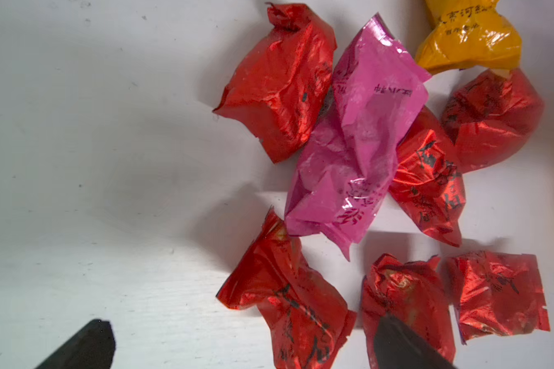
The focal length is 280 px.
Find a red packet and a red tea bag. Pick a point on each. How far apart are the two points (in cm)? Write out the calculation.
Red packet: at (277, 89), depth: about 14.2 cm
Red tea bag: at (426, 189), depth: about 18.2 cm
Difference in the image plane: about 11.3 cm
Depth difference = 18.2 - 14.2 = 4.0 cm
Total distance = sqrt(difference in the image plane^2 + depth difference^2) = sqrt(11.3^2 + 4.0^2) = 12.0 cm
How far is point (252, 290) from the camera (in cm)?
13.4
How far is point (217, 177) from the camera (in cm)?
16.6
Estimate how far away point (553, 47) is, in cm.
25.8
